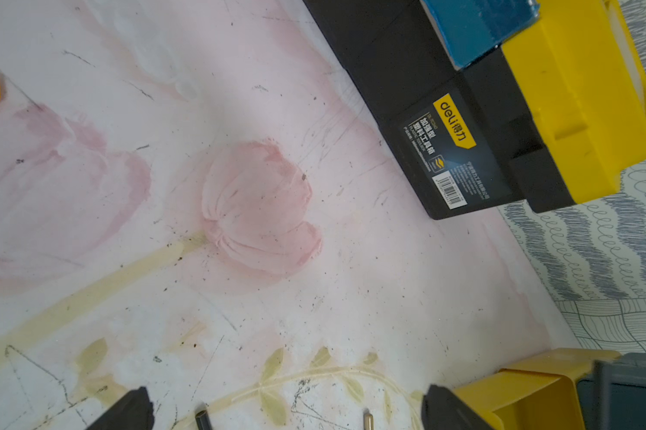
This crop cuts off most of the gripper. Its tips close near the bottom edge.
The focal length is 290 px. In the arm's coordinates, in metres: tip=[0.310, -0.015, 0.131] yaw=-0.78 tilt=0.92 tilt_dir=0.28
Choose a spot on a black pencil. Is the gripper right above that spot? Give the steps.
Black pencil: pixel (203, 419)
Where the gripper would land: (193, 374)
Gap right in the image ≈ 0.007 m
Gap up in the image ≈ -0.025 m
Image right, in the arm's axes = (cos(yaw), sin(yaw)) = (cos(-0.78), sin(-0.78)) = (0.711, -0.703)
Image up, in the arm's axes = (-sin(yaw), cos(yaw)) = (0.703, 0.711)
Move = gap right × image right + gap up × image up = 0.007 × (0.711, -0.703) + (-0.025) × (0.703, 0.711) = (-0.013, -0.023) m
Target = tip + move = (0.310, -0.015) + (-0.013, -0.023) = (0.297, -0.038) m
Distance to move = √((-0.013)² + (-0.023)²) = 0.026 m
Lined up (within 0.02 m)? 0.026 ≥ 0.02, so no
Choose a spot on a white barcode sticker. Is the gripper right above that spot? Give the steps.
White barcode sticker: pixel (445, 182)
Where the gripper would land: (193, 374)
Gap right in the image ≈ 0.243 m
Gap up in the image ≈ 0.172 m
Image right, in the arm's axes = (cos(yaw), sin(yaw)) = (cos(-0.78), sin(-0.78)) = (0.711, -0.703)
Image up, in the arm's axes = (-sin(yaw), cos(yaw)) = (0.703, 0.711)
Move = gap right × image right + gap up × image up = 0.243 × (0.711, -0.703) + 0.172 × (0.703, 0.711) = (0.294, -0.049) m
Target = tip + move = (0.310, -0.015) + (0.294, -0.049) = (0.604, -0.064) m
Distance to move = √(0.294² + (-0.049)²) = 0.298 m
Lined up (within 0.02 m)? 0.298 ≥ 0.02, so no
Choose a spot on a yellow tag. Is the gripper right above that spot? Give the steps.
Yellow tag: pixel (447, 110)
Where the gripper would land: (193, 374)
Gap right in the image ≈ 0.197 m
Gap up in the image ≈ 0.213 m
Image right, in the arm's axes = (cos(yaw), sin(yaw)) = (cos(-0.78), sin(-0.78)) = (0.711, -0.703)
Image up, in the arm's axes = (-sin(yaw), cos(yaw)) = (0.703, 0.711)
Move = gap right × image right + gap up × image up = 0.197 × (0.711, -0.703) + 0.213 × (0.703, 0.711) = (0.290, 0.013) m
Target = tip + move = (0.310, -0.015) + (0.290, 0.013) = (0.600, -0.002) m
Distance to move = √(0.290² + 0.013²) = 0.290 m
Lined up (within 0.02 m)? 0.290 ≥ 0.02, so no
